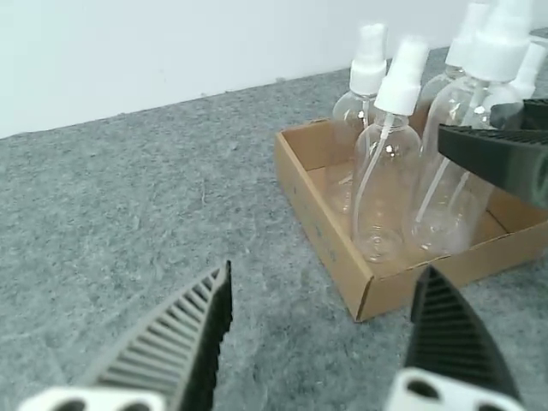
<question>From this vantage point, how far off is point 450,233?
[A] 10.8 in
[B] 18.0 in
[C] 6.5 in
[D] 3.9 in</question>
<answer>[A]</answer>
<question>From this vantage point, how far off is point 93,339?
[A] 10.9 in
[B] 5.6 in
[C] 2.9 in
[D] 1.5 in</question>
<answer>[A]</answer>
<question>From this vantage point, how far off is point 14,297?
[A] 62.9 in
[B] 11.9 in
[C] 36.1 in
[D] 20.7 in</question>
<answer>[B]</answer>
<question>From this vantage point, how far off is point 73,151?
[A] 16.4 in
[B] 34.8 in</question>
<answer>[A]</answer>
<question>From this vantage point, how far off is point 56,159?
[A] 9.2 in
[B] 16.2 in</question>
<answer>[B]</answer>
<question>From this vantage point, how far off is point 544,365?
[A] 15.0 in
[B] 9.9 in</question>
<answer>[B]</answer>
